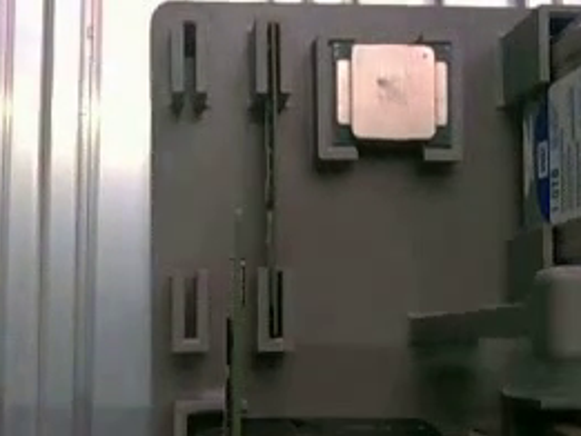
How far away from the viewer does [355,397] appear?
0.39 m

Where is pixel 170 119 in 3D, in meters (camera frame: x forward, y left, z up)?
(0.400, 0.054, 0.044)

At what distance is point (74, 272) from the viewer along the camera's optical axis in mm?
388

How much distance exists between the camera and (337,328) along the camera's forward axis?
396 millimetres

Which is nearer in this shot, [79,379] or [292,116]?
[79,379]

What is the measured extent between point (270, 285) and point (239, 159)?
6.2 cm

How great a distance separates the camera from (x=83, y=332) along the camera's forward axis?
384 millimetres

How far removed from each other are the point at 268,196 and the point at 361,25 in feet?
0.30

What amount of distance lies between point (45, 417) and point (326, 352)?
129mm

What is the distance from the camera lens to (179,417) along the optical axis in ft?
1.14

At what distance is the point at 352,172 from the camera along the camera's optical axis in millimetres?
408

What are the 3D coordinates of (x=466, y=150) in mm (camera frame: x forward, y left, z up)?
(418, -79, 30)

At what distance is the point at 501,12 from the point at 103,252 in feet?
0.71

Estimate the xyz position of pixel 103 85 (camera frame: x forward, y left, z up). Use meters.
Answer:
(0.404, 0.085, 0.060)

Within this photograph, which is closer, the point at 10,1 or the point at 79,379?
the point at 79,379

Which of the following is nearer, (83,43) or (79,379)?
(79,379)

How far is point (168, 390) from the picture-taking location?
38.2 cm

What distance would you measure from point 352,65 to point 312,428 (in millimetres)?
162

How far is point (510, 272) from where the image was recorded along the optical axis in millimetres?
411

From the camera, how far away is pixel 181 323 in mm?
368

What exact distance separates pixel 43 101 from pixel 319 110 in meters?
0.12
